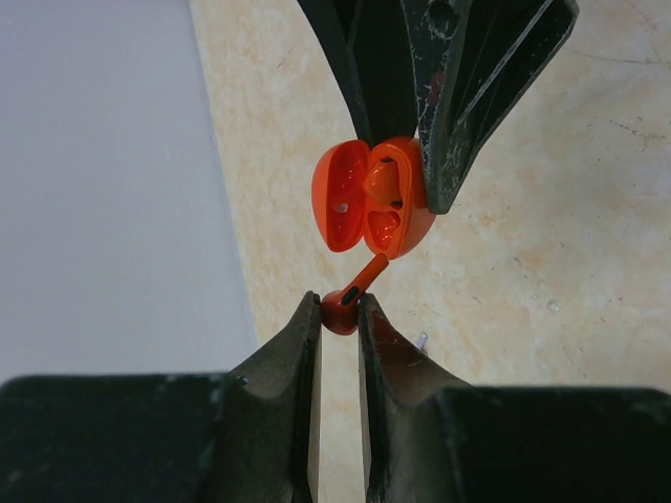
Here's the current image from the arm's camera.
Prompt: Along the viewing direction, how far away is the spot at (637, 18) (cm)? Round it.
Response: around 24 cm

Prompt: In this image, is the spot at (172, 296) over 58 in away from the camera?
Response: no

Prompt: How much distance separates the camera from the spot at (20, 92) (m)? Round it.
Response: around 0.56 m

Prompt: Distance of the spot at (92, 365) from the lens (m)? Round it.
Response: around 0.59 m

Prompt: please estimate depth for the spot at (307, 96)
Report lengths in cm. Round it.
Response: around 50 cm

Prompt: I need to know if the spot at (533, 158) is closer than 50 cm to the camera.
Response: yes

